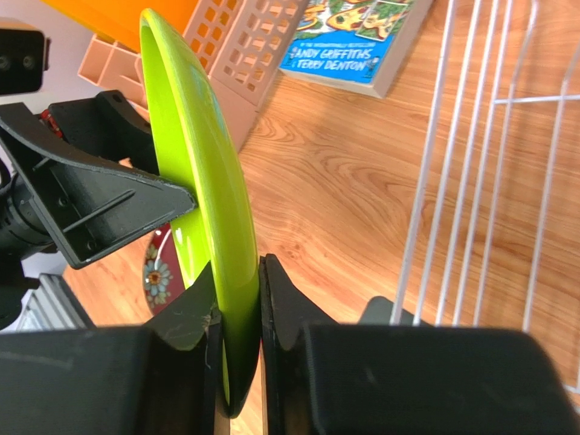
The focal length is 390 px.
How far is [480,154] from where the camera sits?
1.112 ft

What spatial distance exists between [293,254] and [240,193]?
322 mm

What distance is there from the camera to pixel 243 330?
96mm

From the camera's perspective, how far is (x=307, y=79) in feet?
1.451

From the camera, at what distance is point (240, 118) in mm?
466

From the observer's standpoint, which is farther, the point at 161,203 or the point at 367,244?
the point at 367,244

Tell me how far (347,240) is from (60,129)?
0.265 metres

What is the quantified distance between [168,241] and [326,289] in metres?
0.242

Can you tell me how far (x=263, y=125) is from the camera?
0.476m

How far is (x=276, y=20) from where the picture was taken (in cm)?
44.2

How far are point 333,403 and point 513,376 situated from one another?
1.4 centimetres

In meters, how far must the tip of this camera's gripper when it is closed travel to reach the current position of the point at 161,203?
0.080

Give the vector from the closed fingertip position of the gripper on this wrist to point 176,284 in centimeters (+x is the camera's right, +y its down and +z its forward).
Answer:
(-13.3, 7.1, 35.1)

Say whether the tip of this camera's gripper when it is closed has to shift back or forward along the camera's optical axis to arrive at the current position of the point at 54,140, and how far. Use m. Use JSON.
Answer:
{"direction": "forward", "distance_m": 0.055}

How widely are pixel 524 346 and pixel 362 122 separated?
387mm

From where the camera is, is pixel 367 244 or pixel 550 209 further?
pixel 367 244

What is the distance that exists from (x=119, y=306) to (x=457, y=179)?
0.482 meters

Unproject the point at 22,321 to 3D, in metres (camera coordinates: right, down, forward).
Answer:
(-0.532, 0.207, 0.717)

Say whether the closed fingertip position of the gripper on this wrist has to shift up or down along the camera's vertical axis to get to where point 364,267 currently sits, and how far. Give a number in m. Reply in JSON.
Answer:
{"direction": "down", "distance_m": 0.030}

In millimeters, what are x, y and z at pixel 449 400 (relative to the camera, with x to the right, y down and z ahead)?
(12, 14, 31)

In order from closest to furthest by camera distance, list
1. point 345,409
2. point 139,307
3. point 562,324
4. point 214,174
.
point 345,409
point 214,174
point 562,324
point 139,307

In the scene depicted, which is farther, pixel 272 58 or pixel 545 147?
pixel 272 58

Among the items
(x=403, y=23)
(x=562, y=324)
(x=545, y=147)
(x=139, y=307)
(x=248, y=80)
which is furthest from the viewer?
(x=139, y=307)

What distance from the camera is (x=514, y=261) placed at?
1.021ft

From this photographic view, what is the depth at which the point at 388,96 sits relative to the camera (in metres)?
0.393

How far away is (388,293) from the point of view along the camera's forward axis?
356mm

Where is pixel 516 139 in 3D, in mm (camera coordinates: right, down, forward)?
(177, -61, 327)
